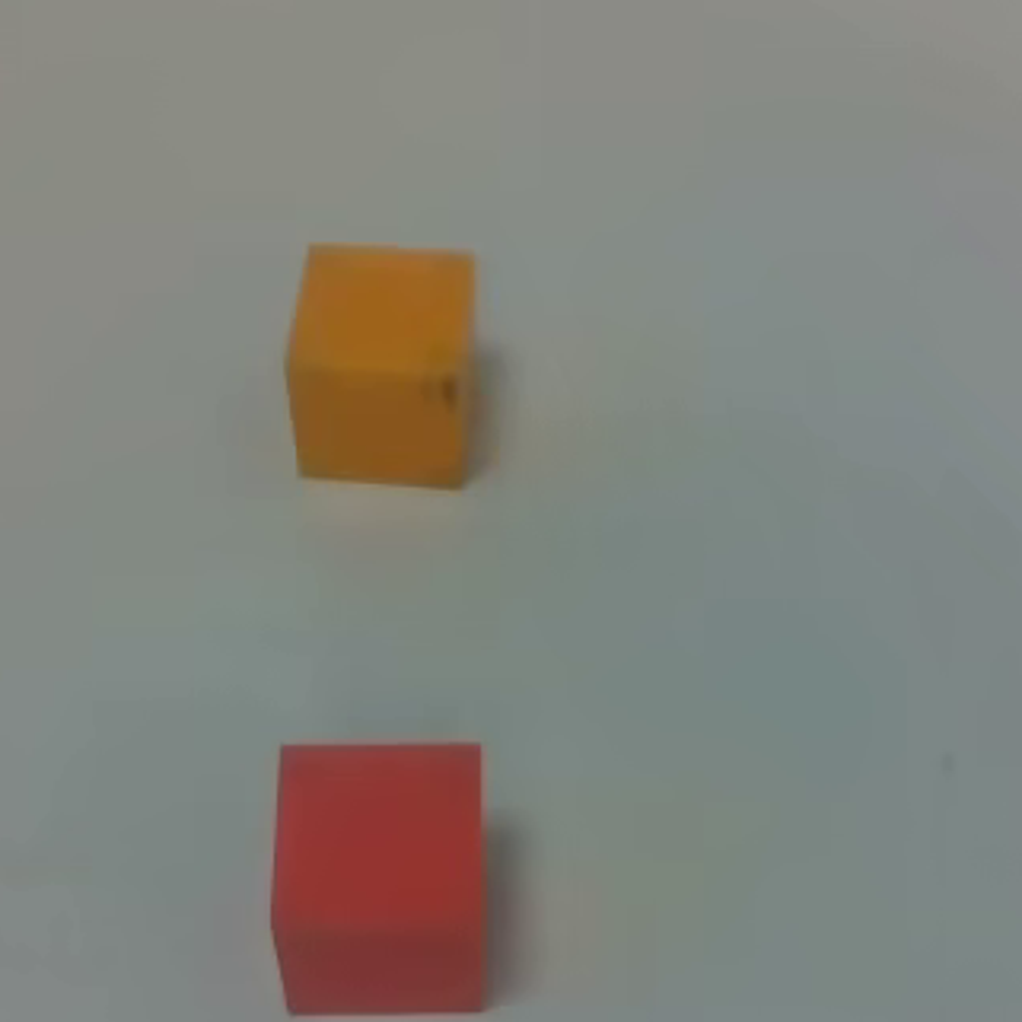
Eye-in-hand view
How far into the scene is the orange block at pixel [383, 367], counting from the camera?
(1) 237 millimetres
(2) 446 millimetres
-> 2
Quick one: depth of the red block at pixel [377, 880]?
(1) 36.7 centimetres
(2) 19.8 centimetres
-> 1
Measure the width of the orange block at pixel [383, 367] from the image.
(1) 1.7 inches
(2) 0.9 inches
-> 1
